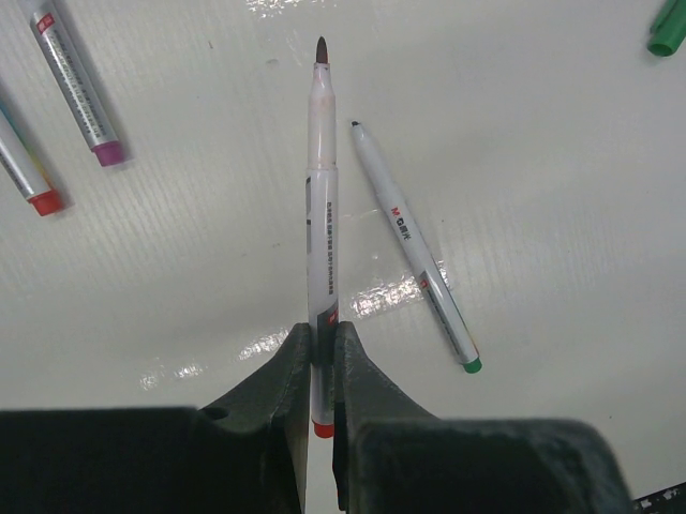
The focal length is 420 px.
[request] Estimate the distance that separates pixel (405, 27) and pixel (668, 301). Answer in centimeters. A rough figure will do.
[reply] 19
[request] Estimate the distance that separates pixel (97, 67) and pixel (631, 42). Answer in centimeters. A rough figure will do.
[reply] 22
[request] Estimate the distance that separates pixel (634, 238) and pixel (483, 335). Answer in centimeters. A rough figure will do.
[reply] 9
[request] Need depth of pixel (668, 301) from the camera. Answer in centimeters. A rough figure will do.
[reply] 21
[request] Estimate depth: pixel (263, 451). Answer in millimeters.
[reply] 44
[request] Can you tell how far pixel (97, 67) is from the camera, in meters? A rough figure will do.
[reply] 0.16
